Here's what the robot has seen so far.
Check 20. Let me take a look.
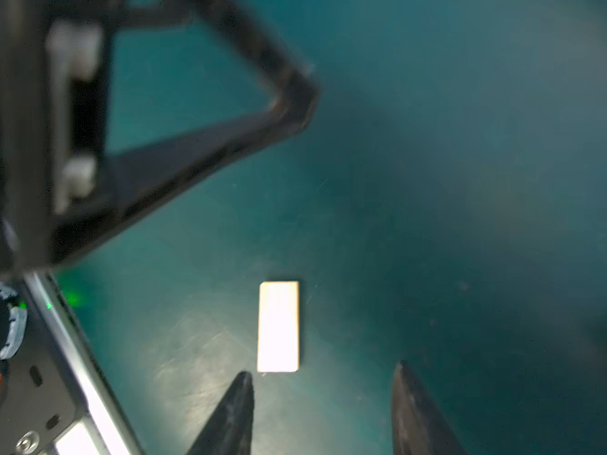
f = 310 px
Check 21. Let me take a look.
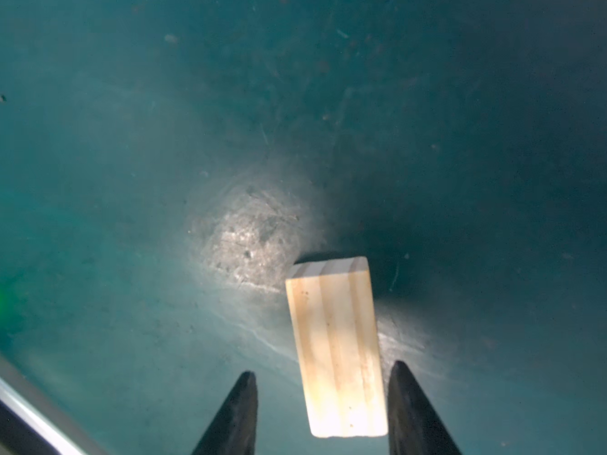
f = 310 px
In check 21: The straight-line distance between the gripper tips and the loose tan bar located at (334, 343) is 2 cm.
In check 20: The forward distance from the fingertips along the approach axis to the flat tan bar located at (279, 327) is 11 cm.
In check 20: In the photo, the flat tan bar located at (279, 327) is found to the left of the gripper.
